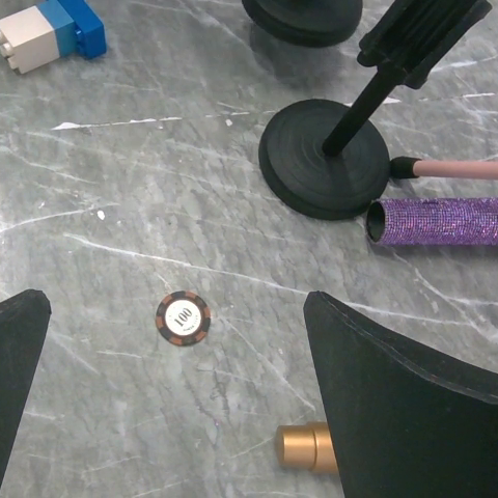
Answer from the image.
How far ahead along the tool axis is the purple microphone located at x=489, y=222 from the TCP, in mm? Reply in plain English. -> Only counting the approach direction, the purple microphone located at x=489, y=222 is forward of the fingertip plane by 162mm.
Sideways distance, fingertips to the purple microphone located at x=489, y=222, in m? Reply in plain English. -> The horizontal offset in the image from the tool tip to the purple microphone located at x=489, y=222 is 0.242m right.
